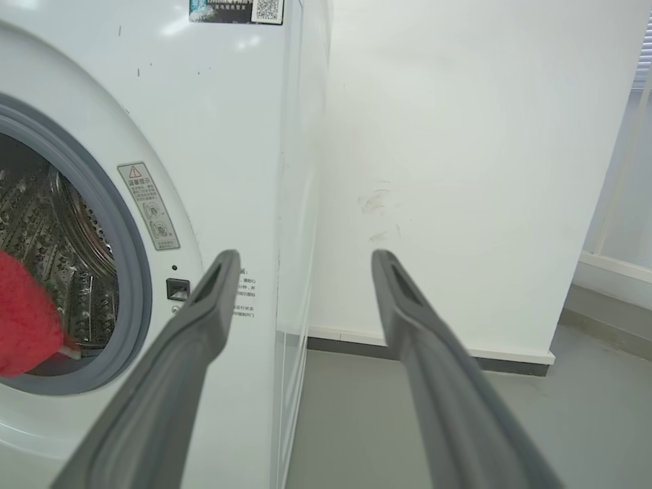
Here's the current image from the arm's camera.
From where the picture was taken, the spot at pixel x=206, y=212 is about 11 inches away.
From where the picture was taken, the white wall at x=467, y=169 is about 34 inches away.
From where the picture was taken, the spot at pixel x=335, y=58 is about 30 inches away.
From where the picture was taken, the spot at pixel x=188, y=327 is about 3 inches away.
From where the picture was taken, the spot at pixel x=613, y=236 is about 54 inches away.
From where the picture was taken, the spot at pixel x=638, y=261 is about 53 inches away.
